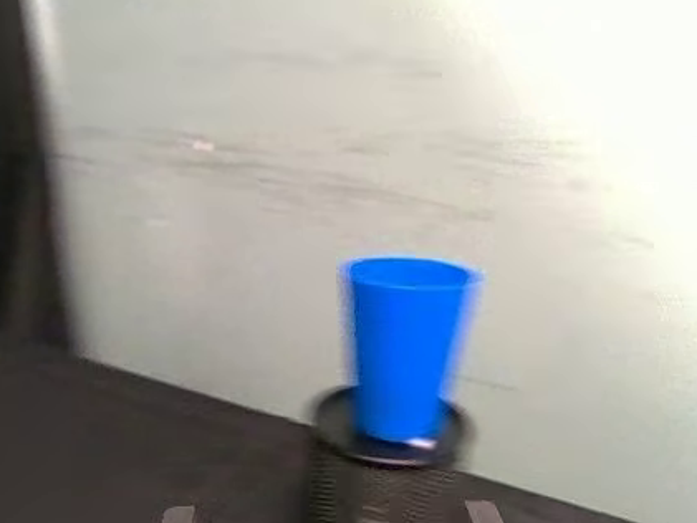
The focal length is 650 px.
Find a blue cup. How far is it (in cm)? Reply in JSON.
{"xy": [409, 303], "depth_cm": 28.8}
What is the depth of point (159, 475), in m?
0.453
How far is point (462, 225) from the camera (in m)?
0.686
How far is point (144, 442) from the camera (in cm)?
49.3
